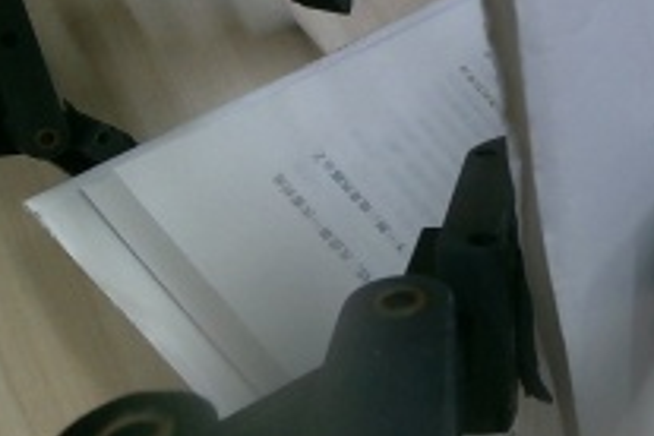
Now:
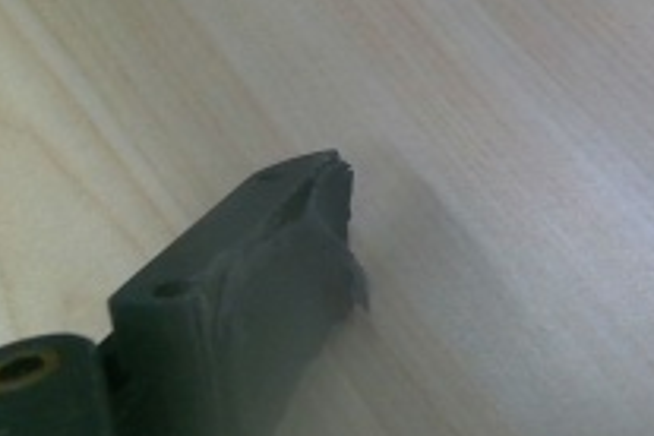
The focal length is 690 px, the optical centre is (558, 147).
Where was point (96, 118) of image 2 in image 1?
out of view
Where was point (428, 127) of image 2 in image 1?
out of view
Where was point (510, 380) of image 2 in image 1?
out of view
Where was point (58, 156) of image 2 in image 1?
out of view
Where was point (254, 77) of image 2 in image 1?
out of view
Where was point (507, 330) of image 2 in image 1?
out of view
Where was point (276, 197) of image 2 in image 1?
on the gripper
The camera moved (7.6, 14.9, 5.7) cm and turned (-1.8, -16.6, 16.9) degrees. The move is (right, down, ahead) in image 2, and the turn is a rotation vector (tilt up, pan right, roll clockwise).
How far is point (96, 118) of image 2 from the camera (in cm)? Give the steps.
In image 1: out of view, so can't triangulate
Depth by eye ≈ 11.5 cm
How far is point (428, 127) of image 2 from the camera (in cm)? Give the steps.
In image 1: out of view, so can't triangulate
Depth by eye ≈ 11.4 cm
